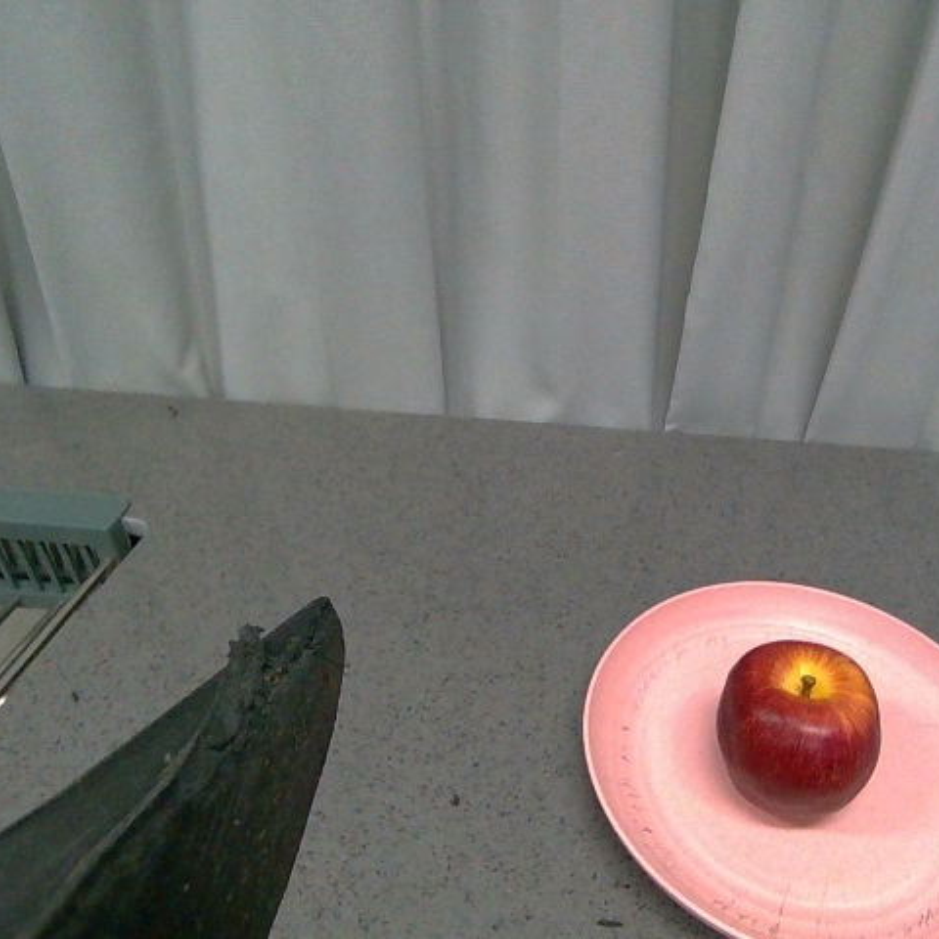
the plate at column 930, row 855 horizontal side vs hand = right
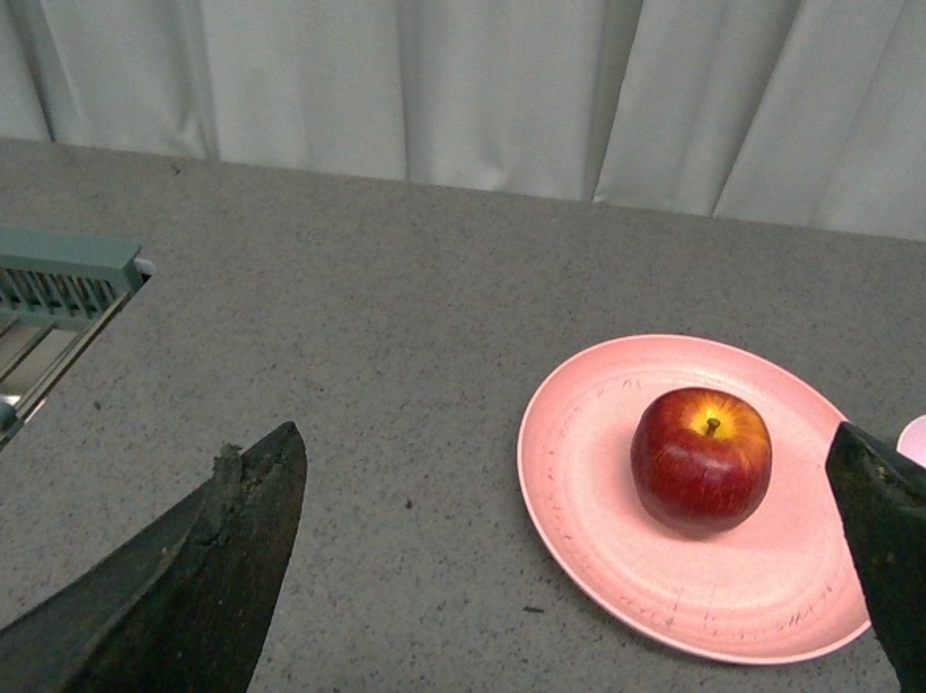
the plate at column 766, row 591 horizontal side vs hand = right
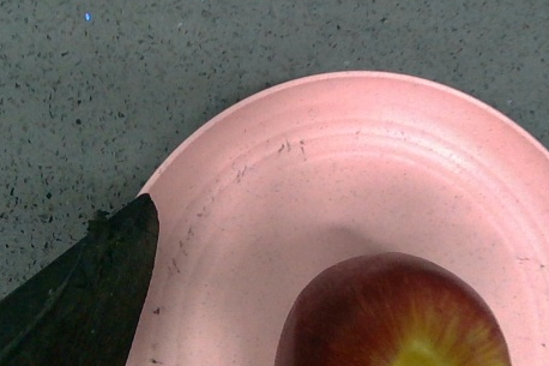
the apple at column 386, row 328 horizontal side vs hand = right
